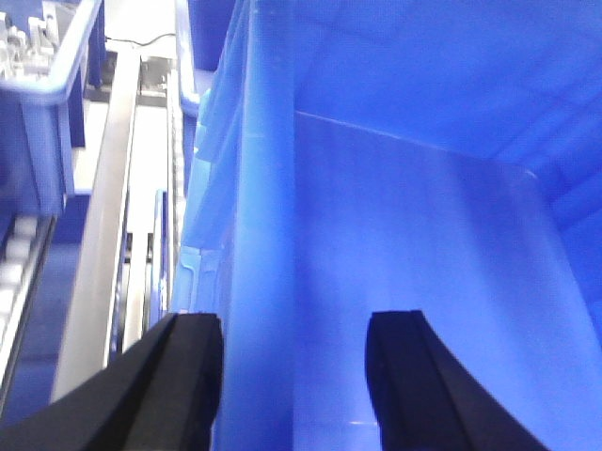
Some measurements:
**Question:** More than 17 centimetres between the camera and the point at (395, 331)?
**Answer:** No

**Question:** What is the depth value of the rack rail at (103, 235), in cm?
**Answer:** 47.9 centimetres

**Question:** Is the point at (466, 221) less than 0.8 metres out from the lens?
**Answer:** Yes

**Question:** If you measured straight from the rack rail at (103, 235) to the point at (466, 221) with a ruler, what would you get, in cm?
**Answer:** 34.8 centimetres

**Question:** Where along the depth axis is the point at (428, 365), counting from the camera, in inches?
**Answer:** 3.4 inches

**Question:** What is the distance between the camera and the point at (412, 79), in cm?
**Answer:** 30.6 centimetres

